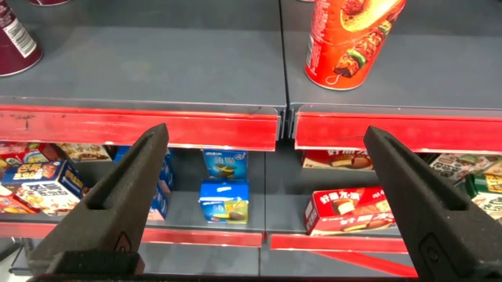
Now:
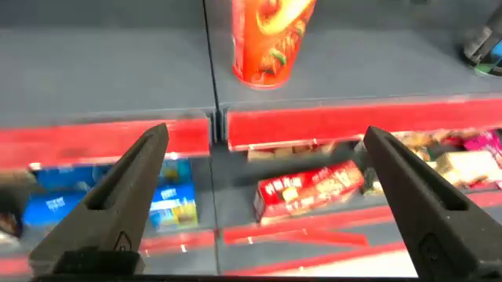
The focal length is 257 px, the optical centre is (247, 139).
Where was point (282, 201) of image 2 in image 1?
[337, 215]
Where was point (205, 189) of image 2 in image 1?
[257, 192]
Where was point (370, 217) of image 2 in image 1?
hidden
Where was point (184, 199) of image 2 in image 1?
[238, 198]
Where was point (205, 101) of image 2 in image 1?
[275, 99]
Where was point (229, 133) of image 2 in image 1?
[297, 133]
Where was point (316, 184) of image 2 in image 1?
[377, 202]
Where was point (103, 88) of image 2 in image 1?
[184, 80]
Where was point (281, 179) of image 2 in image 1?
[339, 191]
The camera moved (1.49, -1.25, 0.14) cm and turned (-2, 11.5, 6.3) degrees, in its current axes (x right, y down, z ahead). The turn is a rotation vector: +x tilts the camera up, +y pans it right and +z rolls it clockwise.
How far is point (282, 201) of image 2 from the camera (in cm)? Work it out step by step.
Match in image 1: (337, 215)
Lens distortion: small
Without the rotation = (337, 215) rotated by (2, -11.5, -6.3) degrees = (288, 195)
Disparity in x = 288 - 282 = 6 px, too small to triangulate
Estimated depth ≈ 52.8 cm
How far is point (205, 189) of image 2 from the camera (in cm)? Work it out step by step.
Match in image 1: (257, 192)
Lens distortion: small
Without the rotation = (257, 192) rotated by (2, -11.5, -6.3) degrees = (211, 185)
Disparity in x = 211 - 205 = 6 px, too small to triangulate
Estimated depth ≈ 62.7 cm
